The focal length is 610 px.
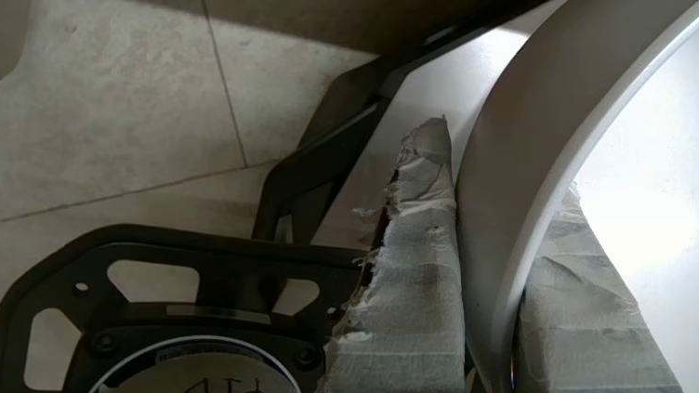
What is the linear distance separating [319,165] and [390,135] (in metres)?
0.063

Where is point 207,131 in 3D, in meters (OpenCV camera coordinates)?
(-0.154, -0.072, 0.687)

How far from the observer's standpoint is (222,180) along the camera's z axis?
2.346 ft

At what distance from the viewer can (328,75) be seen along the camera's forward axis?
2.231 feet

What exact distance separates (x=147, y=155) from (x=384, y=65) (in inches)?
12.82

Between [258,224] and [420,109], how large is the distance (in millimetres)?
164

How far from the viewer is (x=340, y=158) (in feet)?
1.599

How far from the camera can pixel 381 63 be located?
1.614 feet

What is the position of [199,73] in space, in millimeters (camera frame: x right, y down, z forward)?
(-157, -130, 658)

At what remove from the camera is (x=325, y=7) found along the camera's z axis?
0.647 m

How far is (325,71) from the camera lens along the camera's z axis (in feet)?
2.218

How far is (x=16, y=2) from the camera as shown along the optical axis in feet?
1.697

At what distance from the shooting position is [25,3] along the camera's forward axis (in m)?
0.545

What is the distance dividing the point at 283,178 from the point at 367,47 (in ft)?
0.804

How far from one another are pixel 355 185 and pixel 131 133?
304 mm

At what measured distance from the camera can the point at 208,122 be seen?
2.238ft

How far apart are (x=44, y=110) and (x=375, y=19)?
354 millimetres

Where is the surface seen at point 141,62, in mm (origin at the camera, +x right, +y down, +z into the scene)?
(-211, -138, 644)
